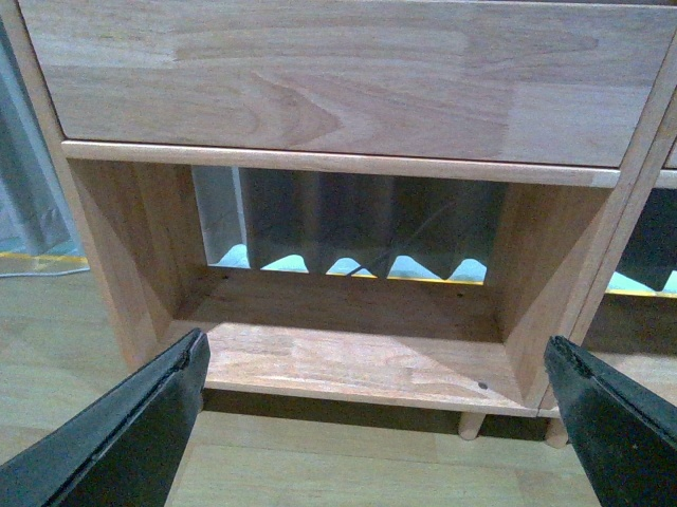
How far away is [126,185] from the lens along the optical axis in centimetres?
53.1

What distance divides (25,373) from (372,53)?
0.934 m

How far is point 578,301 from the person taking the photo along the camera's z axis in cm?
47.4

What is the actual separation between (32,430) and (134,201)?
0.512 meters

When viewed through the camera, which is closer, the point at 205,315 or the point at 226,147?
the point at 226,147

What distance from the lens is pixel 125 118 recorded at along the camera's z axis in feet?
1.336

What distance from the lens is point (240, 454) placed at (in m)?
0.696

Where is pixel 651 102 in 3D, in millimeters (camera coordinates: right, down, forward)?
(268, -134, 359)

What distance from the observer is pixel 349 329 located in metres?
0.732

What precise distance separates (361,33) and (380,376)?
475 millimetres

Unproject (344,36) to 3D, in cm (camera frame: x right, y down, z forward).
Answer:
(0.5, -18.8, 35.3)

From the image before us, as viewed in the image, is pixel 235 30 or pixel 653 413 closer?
pixel 653 413

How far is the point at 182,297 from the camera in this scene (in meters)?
0.749

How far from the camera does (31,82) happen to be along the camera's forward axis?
398 millimetres

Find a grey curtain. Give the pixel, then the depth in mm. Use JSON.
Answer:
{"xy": [26, 211], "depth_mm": 1007}

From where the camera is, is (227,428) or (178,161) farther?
(227,428)

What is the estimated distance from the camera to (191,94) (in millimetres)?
388

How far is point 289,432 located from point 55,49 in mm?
631
